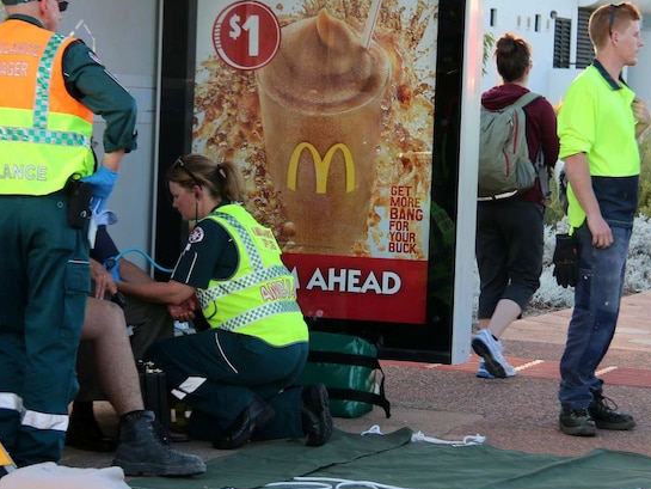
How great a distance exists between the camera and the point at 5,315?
11.3 metres

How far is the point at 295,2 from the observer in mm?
16052

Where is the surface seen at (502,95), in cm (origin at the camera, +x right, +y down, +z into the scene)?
(103, -87, 1757)

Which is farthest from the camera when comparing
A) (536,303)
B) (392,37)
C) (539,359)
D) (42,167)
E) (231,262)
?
(536,303)

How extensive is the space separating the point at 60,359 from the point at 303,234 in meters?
5.16

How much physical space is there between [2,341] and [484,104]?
674 centimetres

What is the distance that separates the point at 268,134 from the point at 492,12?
44794 mm

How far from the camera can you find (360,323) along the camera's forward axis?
1624cm

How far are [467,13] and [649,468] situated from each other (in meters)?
3.30

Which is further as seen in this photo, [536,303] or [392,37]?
[536,303]

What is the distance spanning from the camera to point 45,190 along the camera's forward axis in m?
11.0

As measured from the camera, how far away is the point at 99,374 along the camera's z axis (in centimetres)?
1210

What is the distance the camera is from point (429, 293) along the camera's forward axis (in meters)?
15.9

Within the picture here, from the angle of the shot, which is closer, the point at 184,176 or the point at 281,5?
the point at 184,176

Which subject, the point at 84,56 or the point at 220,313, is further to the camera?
the point at 220,313

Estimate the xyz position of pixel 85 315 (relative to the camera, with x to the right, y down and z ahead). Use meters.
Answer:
(-0.95, 0.28, 11.92)

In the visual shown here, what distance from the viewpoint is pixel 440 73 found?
1552cm

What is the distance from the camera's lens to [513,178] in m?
17.0

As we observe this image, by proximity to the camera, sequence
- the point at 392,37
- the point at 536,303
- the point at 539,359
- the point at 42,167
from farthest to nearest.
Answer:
the point at 536,303, the point at 539,359, the point at 392,37, the point at 42,167

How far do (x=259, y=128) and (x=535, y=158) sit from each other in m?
2.02

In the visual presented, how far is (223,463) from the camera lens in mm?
12476

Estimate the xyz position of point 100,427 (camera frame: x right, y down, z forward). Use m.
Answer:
(-1.03, 0.84, 13.90)

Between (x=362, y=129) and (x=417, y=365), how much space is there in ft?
9.31
